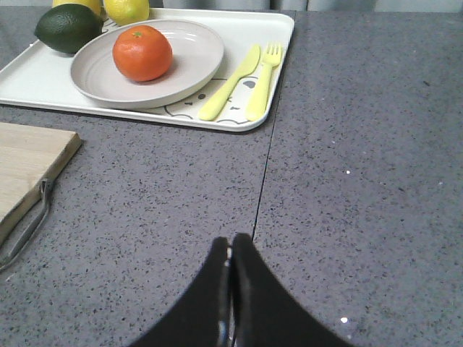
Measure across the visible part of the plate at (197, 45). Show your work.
Actual span ≈ 19.8 cm
Opposite edges: (71, 78), (224, 50)
Apparent span = √((224 − 71)² + (78 − 50)²) = 156 px
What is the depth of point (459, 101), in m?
0.40
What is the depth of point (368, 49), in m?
0.49
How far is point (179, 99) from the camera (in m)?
0.42
